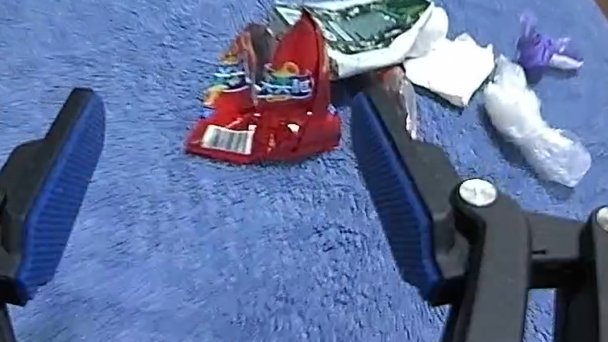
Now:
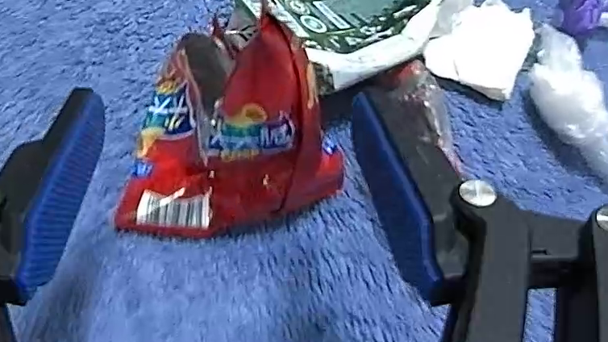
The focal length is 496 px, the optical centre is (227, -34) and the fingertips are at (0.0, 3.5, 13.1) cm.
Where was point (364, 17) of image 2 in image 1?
[363, 35]
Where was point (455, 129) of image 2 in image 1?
[422, 120]
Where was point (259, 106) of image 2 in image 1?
[295, 64]
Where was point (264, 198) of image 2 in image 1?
[287, 137]
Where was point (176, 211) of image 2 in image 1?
[230, 140]
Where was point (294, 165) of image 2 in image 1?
[310, 114]
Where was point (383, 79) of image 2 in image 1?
[373, 76]
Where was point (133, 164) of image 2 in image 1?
[200, 110]
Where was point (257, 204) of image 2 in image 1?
[283, 141]
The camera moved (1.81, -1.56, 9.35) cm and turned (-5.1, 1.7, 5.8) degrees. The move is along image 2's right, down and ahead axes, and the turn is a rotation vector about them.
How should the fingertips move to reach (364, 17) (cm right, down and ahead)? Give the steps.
In image 1: (363, 35)
Lens distortion: small
With the camera's turn undone = (363, 35) rotated by (5.1, -1.7, -5.8) degrees = (350, -23)
Disparity in y = -23 - 17 = -40 px
Pixels from centre = -23 - (-34) = 11 px
Depth = (focal length × move down - pixels from centre × move ahead) / disparity = (496 × (-1.56) - 11 × 9.35) / (-40) = (-773.76 - 102.85) / (-40) = -876.61 / (-40) = 21.9 cm
Right of the camera ≈ 6.2 cm
Down from the camera ≈ 2.3 cm
From the fingertips = (right, down, depth) - fingertips = (6.2, 2.3, 21.9) - (0.0, 3.5, 13.1) = (6.2, -1.2, 8.8) cm
Between the fingers? no
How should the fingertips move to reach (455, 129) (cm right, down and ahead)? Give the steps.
In image 1: (422, 120)
Lens distortion: noticeable, but triangulation still works here
With the camera's turn undone = (422, 120) rotated by (5.1, -1.7, -5.8) degrees = (413, 53)
Disparity in y = 53 - 129 = -76 px
Pixels from centre = 53 - (-34) = 87 px
Depth = (focal length × move down - pixels from centre × move ahead) / disparity = (496 × (-1.56) - 87 × 9.35) / (-76) = (-773.76 - 813.45) / (-76) = -1587.21 / (-76) = 20.9 cm
Right of the camera ≈ 10.8 cm
Down from the camera ≈ 7.7 cm
From the fingertips = (right, down, depth) - fingertips = (10.8, 7.7, 20.9) - (0.0, 3.5, 13.1) = (10.8, 4.2, 7.8) cm
Between the fingers? no
